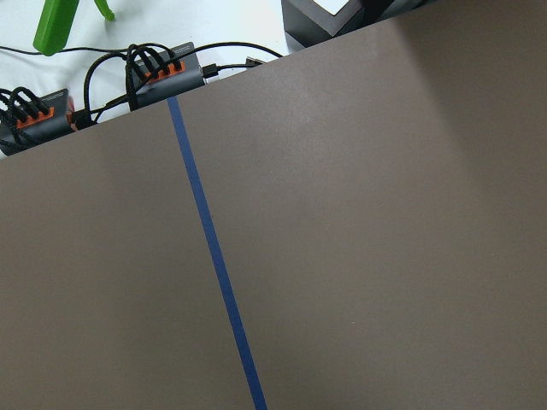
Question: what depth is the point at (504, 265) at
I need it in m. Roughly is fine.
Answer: about 0.35 m

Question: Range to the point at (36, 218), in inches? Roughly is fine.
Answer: about 16 in

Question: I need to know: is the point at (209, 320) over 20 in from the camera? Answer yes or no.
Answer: no

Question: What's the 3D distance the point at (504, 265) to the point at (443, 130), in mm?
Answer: about 135 mm

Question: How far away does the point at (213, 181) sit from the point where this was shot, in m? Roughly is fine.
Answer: about 0.39 m

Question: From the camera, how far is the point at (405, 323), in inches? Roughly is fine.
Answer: about 14 in

